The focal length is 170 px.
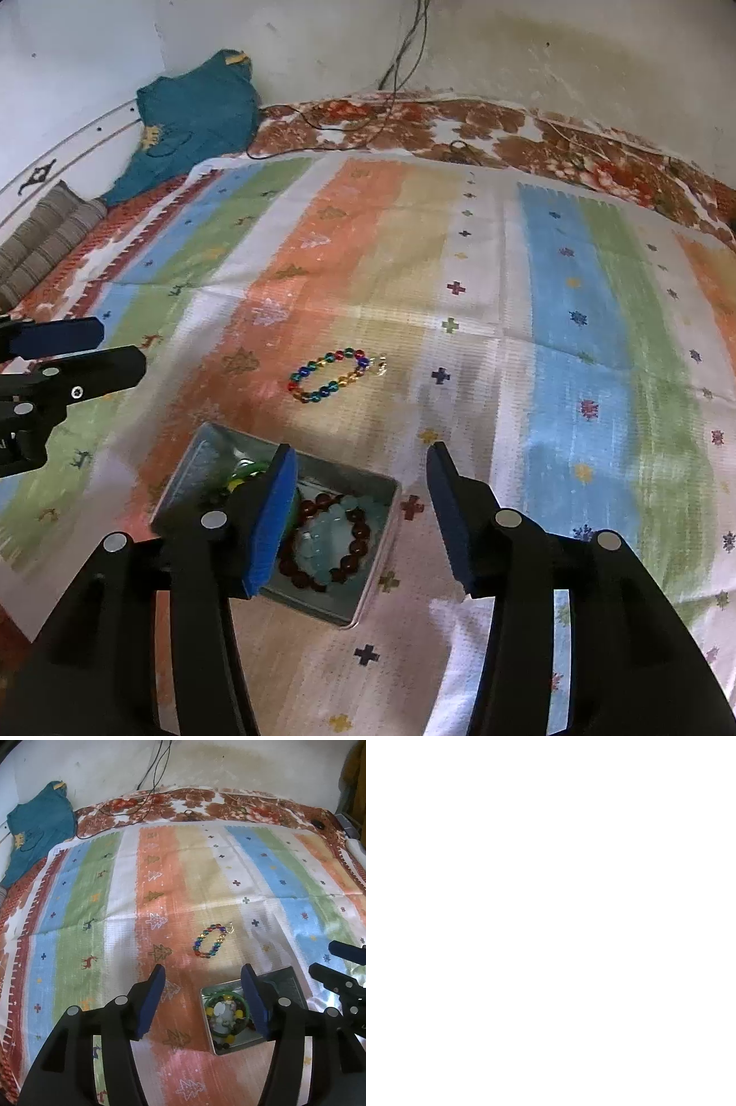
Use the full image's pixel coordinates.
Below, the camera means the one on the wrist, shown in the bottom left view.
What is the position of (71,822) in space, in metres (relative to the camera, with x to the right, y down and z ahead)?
(-0.535, -0.459, 0.577)

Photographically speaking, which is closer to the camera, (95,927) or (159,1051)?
(159,1051)

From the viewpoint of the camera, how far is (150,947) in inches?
11.86

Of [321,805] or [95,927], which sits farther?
[321,805]

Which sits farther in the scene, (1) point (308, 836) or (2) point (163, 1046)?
(1) point (308, 836)

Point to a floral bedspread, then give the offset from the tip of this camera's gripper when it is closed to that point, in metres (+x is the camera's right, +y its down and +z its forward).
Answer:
(171, 803), offset (-0.082, -0.587, 0.535)

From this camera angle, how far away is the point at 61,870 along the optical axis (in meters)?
0.45

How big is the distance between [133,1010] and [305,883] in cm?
52.3

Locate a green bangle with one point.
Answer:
(213, 997)

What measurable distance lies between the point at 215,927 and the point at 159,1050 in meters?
0.24

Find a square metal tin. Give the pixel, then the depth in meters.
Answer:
[232,1043], 0.201 meters

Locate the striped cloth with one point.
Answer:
[121, 898]

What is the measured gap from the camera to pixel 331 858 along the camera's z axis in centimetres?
51.2

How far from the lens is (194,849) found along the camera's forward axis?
0.47 meters

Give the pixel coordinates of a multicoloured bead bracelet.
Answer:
[211,941]

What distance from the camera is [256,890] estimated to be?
14.74 inches

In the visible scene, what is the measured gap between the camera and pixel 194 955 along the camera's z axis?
0.971ft

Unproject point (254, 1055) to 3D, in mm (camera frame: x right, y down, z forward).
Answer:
(101, 199, 187)

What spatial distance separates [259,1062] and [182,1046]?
12.2 centimetres

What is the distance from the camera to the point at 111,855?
1.509 ft

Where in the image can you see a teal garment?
[38,833]

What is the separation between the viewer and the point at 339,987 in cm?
9.3

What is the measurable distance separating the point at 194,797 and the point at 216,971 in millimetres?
799
